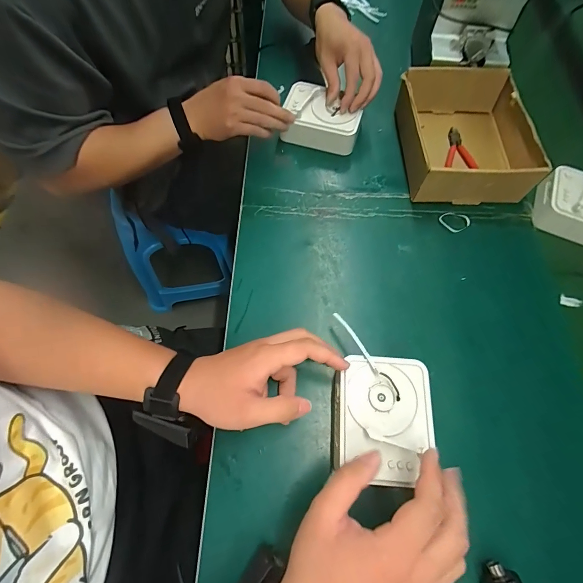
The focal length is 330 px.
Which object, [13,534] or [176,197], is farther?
[176,197]

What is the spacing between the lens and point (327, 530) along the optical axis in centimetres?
25.9

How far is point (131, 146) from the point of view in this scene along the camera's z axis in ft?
1.584

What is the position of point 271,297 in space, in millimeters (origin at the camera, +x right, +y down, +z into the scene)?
(-28, 9, 449)

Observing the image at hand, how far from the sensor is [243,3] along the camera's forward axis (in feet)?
2.268

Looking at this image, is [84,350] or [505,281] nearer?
[84,350]

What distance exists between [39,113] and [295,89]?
366 mm

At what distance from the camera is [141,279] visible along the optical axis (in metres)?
1.006

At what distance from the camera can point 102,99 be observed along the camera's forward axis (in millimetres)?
485

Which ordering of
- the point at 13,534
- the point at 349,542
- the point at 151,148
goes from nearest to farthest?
the point at 349,542 < the point at 13,534 < the point at 151,148

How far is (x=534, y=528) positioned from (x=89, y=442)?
0.510m

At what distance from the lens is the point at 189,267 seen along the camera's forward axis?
985mm

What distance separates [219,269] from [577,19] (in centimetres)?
105.6

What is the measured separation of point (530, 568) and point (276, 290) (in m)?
0.423

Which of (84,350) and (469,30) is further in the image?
(469,30)

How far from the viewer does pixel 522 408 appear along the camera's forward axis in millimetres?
429

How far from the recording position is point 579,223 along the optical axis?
1.564 feet

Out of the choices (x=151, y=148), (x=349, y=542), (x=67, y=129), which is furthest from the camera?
(x=151, y=148)

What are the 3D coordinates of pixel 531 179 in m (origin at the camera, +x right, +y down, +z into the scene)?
(0.331, -0.154, 0.458)

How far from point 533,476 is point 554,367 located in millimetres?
138

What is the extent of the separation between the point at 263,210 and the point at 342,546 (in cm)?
41.2

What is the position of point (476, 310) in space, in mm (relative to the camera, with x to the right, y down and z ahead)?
(257, 27, 463)

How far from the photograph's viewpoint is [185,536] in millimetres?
418
